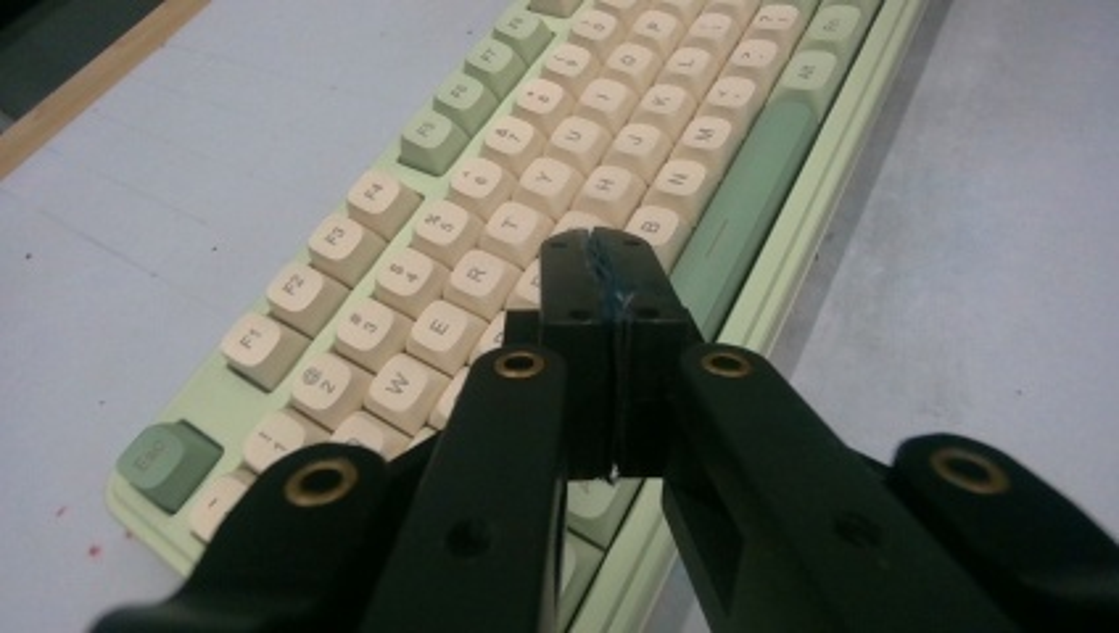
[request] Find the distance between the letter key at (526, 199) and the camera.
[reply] 0.174m
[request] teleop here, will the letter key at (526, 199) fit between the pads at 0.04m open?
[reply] yes
